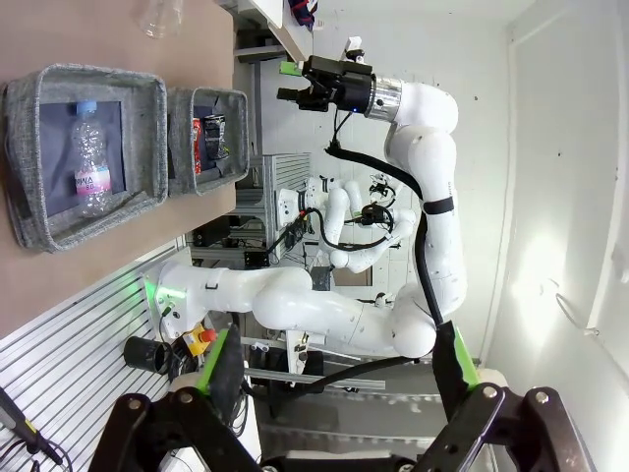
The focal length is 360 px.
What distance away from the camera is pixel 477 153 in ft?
10.844

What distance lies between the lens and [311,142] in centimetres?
356.8

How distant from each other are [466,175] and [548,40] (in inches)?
64.72

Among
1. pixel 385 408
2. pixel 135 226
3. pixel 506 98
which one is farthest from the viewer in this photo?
pixel 385 408

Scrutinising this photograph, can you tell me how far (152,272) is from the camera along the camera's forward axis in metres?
0.868

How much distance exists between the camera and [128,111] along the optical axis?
53.1 centimetres

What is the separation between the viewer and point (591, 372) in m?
1.676

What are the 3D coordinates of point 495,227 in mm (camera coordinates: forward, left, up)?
(3489, -1891, 151)

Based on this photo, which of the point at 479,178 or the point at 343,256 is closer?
the point at 343,256

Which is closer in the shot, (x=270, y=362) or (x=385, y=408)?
(x=270, y=362)

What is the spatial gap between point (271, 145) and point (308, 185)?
132.0 cm

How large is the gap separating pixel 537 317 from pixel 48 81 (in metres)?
3.264

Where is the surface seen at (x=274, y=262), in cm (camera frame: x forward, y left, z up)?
(208.3, 25.9, -11.9)

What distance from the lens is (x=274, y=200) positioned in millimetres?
1944

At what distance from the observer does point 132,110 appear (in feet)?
1.759

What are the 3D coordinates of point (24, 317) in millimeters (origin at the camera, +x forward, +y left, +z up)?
(347, 390, -100)

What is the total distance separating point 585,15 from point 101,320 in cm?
286.3

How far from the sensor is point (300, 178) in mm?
2545

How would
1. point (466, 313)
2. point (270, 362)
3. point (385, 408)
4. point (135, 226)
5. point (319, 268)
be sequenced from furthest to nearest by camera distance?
point (466, 313), point (385, 408), point (319, 268), point (270, 362), point (135, 226)

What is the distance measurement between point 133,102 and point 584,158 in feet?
8.103

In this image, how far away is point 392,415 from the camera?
3.332 metres

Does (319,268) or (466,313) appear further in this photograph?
(466,313)

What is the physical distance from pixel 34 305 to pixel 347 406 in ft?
11.884
